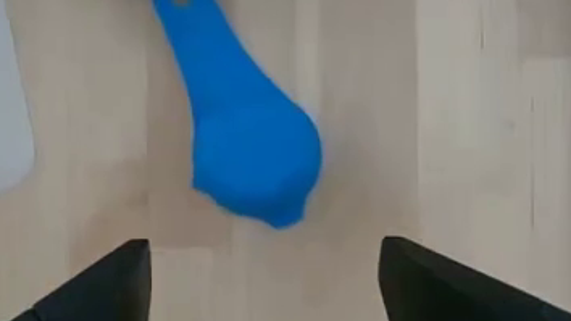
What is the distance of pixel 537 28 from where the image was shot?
10.56 inches

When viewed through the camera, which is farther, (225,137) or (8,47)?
(8,47)

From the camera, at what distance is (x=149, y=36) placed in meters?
0.280

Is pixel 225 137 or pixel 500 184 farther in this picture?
pixel 500 184

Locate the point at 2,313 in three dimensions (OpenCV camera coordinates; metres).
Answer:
(-0.160, 0.087, 0.272)

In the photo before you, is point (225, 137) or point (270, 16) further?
point (270, 16)

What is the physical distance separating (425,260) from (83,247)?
0.746 feet

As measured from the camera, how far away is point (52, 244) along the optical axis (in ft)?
0.898

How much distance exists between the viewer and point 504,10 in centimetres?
27.0

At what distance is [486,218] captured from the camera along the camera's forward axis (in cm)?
26.3

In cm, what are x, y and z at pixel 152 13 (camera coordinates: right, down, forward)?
(-7.3, -8.0, 28.1)

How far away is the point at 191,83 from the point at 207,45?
0.069 feet

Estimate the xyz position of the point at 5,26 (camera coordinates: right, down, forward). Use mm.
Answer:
(-161, -77, 282)

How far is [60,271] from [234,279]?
0.321 ft

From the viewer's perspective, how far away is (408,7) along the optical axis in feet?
0.895

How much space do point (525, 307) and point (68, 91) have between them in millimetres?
263

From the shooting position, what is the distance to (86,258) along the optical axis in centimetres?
27.2

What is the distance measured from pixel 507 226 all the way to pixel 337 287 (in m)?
0.085

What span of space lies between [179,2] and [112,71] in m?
0.053

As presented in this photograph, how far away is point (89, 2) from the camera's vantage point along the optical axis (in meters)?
0.283

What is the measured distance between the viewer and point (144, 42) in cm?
28.0
